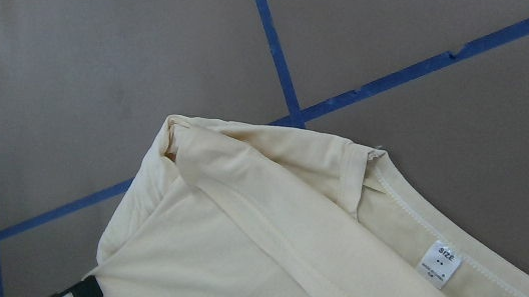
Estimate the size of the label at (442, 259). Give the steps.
True span ~ 2.6 cm
Edge pixels: (427, 278), (451, 249)
Span in pixels = sqrt((451 - 427)**2 + (278 - 249)**2) = 38 px
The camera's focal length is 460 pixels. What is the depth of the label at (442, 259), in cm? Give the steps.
Depth = focal length * true span / span in pixels = 460 * 2.6 / 38 = 31.5 cm
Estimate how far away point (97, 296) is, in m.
0.404
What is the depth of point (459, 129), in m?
0.310
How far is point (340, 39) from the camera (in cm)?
35.5
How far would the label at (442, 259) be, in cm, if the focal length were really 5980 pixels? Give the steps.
Depth = focal length * true span / span in pixels = 5980 * 2.6 / 38 = 409.2 cm
